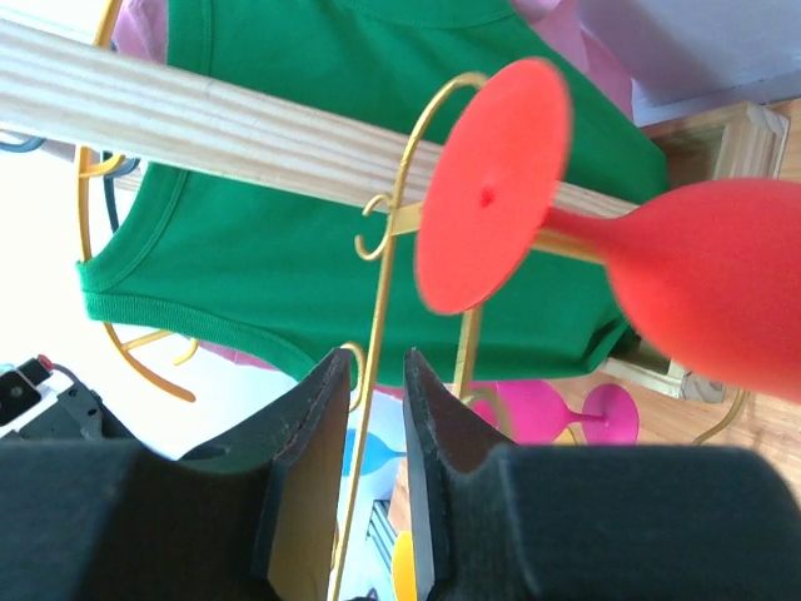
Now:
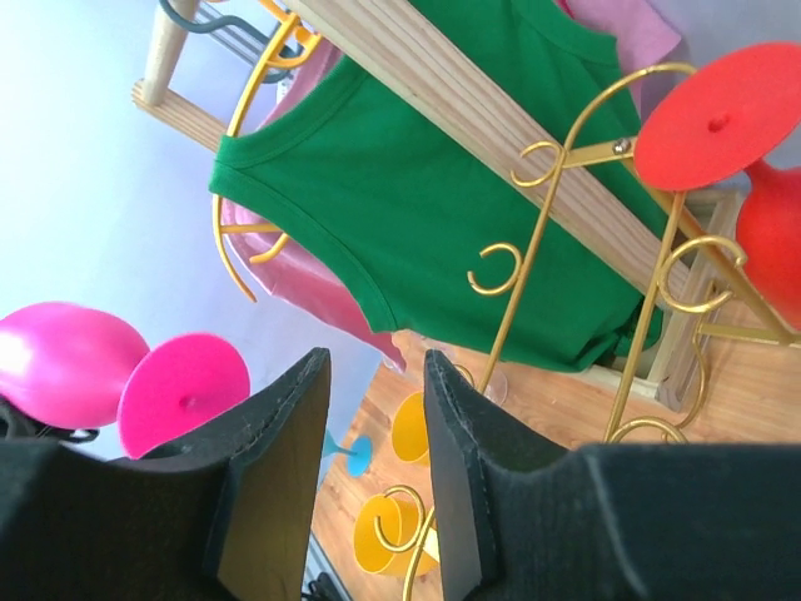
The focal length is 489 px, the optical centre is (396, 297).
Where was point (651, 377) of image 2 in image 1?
[672, 372]
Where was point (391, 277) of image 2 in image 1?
[319, 341]
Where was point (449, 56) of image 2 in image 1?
[254, 110]
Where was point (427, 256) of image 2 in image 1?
[352, 308]
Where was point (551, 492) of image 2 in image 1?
on the gripper
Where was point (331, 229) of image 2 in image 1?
[231, 316]
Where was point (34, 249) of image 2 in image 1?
[67, 339]
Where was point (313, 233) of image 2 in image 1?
[213, 325]
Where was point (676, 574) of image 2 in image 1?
on the gripper
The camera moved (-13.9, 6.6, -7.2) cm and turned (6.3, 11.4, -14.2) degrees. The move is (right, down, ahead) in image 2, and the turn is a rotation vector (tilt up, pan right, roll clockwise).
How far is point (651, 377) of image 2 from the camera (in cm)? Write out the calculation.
Match in image 1: (672, 372)
Lens distortion: small
Without the rotation = (672, 372) rotated by (-6.3, -11.4, 14.2) degrees = (531, 470)
Shift in x = 531 − 651 = -120 px
Pixels from centre = 531 − 396 = 135 px
Depth = (focal length × move right − pixels from centre × move ahead) / shift = (489 × (-13.9) − 135 × (-7.2)) / (-120) = (-6797.1 − (-972)) / (-120) = -5825.1 / (-120) = 48.5 cm
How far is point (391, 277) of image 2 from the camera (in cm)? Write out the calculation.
Match in image 1: (319, 341)
Lens distortion: small
Without the rotation = (319, 341) rotated by (-6.3, -11.4, 14.2) degrees = (197, 365)
Shift in x = 197 − 391 = -194 px
Pixels from centre = 197 − 396 = -199 px
Depth = (focal length × move right − pixels from centre × move ahead) / shift = (489 × (-13.9) − (-199) × (-7.2)) / (-194) = (-6797.1 − 1432.8) / (-194) = -8229.9 / (-194) = 42.4 cm
